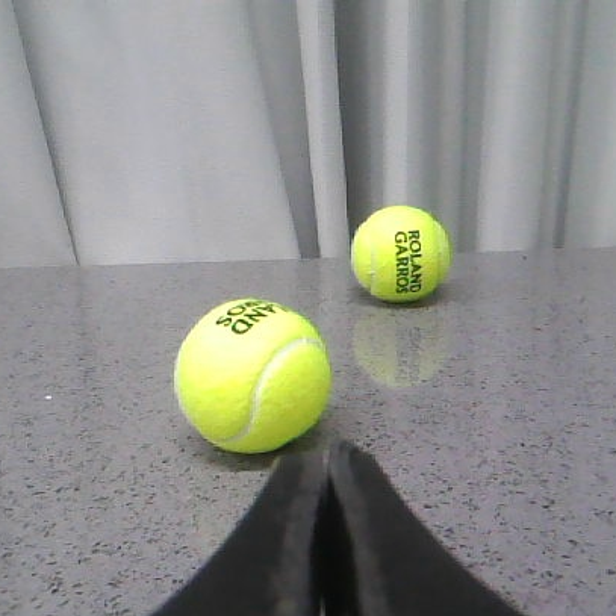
Q: How wide is the yellow tennis ball at 253,377 from the gripper's point of view? Report lengths in m.
A: 0.067 m
Q: the depth at the yellow tennis ball at 253,377? Report lengths in m.
A: 0.301 m
